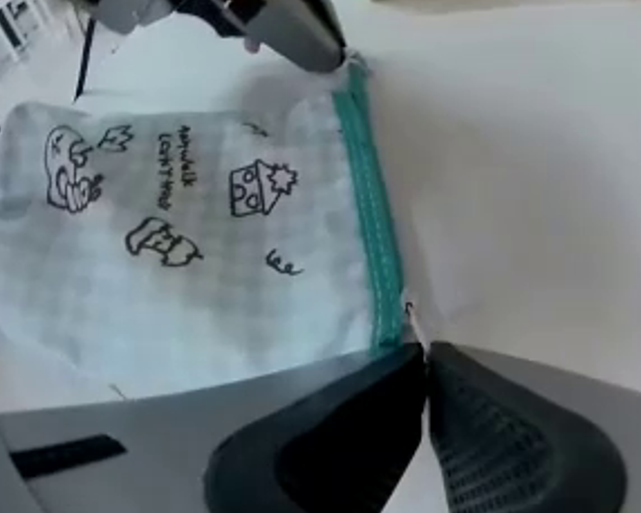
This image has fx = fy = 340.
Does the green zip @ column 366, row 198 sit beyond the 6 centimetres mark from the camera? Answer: yes
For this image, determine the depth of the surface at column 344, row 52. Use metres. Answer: roughly 0.198 metres
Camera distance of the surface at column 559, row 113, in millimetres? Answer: roughly 142 millimetres
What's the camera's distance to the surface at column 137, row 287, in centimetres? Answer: roughly 11.3 centimetres
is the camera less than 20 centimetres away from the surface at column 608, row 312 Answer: yes
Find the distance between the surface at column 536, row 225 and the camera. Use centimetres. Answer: roughly 12.0 centimetres
